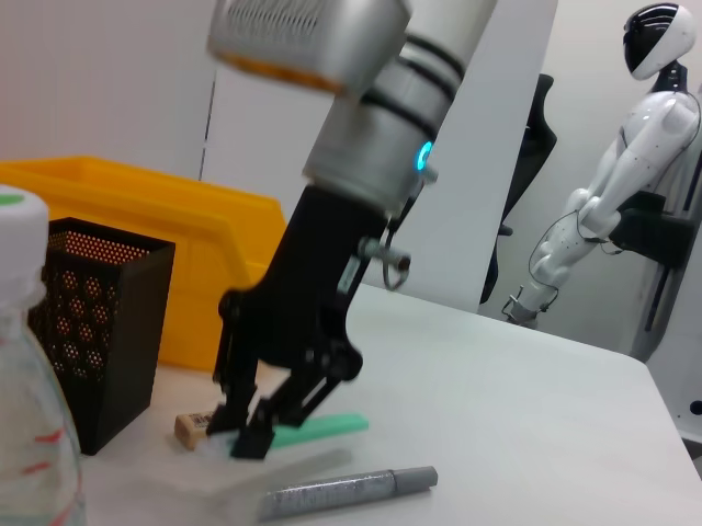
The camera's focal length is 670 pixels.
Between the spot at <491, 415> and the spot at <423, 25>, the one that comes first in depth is the spot at <423, 25>.
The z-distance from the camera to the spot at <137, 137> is 75.3 centimeters.
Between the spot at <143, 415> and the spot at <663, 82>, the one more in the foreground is the spot at <143, 415>.
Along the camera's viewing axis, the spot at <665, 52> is 181.6 centimeters out.
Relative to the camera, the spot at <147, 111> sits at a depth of 75.6 centimeters.
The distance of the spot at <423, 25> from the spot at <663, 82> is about 177.8 centimeters.
